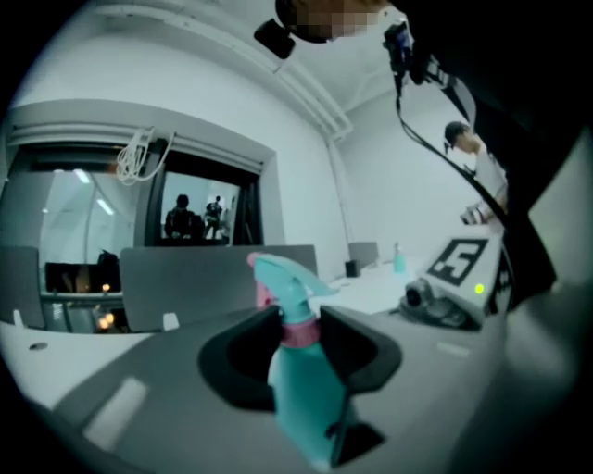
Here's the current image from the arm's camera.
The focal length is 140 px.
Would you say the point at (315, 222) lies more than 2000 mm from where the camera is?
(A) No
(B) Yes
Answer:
(A)
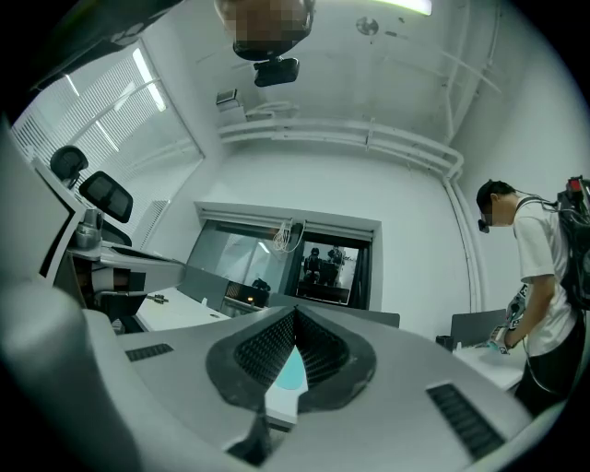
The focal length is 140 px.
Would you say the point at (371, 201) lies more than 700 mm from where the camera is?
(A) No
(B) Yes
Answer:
(B)
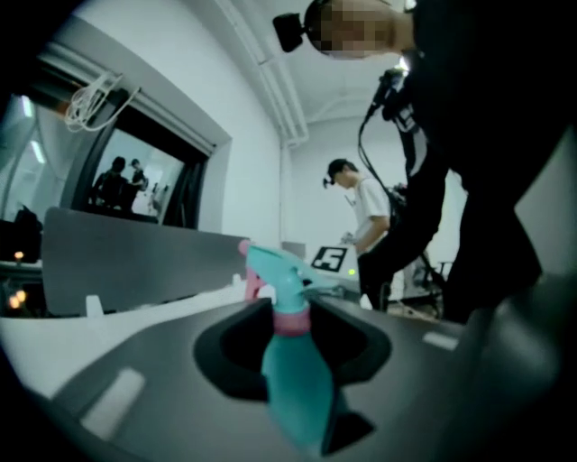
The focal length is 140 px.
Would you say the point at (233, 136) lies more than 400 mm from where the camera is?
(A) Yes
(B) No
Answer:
(A)
